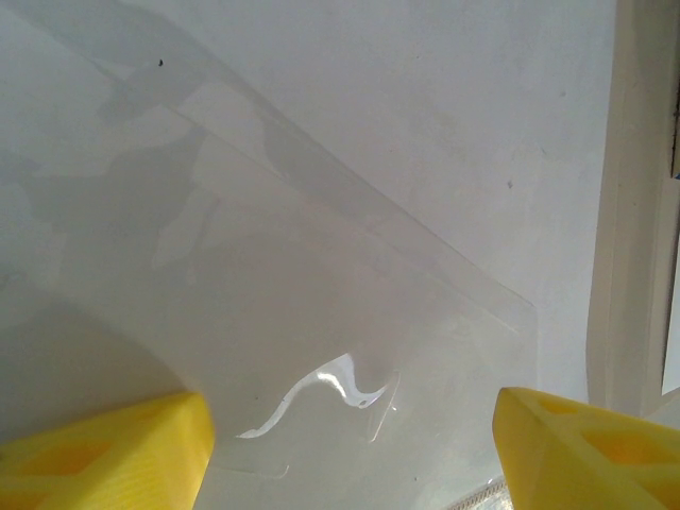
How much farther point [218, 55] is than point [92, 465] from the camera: 2.3 centimetres.
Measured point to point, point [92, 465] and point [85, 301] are 3.1 centimetres apart.
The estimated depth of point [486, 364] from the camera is 13.7 centimetres.
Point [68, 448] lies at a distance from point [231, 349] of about 3.4 centimetres.
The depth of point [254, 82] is 8.8 centimetres.
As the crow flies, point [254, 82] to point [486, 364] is 10.9 centimetres.
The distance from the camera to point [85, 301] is 7.9 centimetres.
